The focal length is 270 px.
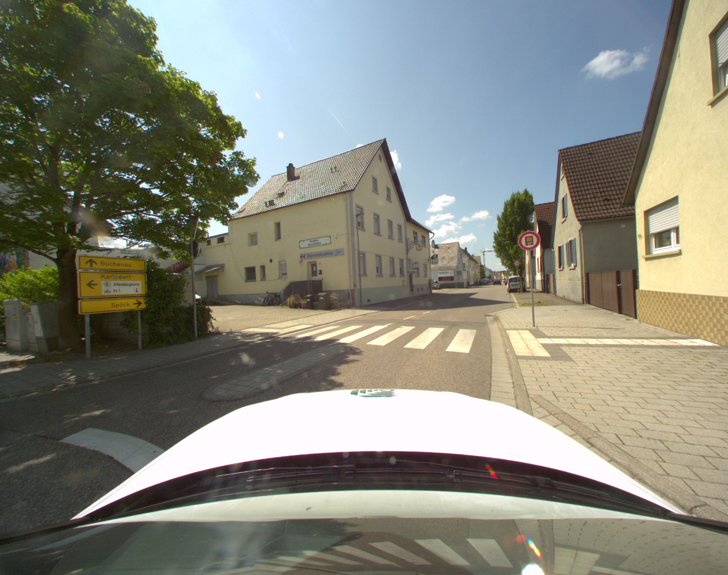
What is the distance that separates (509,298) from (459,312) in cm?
1015

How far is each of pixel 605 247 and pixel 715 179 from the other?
9.30m

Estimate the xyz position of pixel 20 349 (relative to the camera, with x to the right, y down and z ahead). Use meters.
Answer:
(-10.35, 1.85, 8.08)

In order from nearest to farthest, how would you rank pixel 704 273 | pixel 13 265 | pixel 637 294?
pixel 704 273 → pixel 637 294 → pixel 13 265

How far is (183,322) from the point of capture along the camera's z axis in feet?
29.7

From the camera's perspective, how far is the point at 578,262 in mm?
14560

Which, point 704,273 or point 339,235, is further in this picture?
point 339,235

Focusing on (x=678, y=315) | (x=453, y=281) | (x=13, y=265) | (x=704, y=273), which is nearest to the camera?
(x=704, y=273)

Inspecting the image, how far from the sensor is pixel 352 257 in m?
18.7

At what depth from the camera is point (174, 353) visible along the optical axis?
23.3 feet

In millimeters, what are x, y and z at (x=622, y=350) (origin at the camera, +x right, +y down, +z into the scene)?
(4838, 1225, 5197)

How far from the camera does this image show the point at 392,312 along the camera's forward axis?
1522 centimetres

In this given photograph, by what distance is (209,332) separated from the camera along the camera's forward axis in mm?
9841

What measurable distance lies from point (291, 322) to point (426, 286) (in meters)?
23.7

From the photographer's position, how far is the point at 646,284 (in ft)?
25.8

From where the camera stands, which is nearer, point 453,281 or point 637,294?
point 637,294

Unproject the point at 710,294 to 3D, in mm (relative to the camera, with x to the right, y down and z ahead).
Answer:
(6758, 160, 5387)

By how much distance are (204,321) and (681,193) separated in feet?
44.9

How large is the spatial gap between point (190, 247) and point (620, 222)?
18.3 m

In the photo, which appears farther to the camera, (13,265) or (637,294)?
(13,265)

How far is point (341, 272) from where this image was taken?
19093 mm

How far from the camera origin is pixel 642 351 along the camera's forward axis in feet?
16.6

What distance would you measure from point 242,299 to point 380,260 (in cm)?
1265
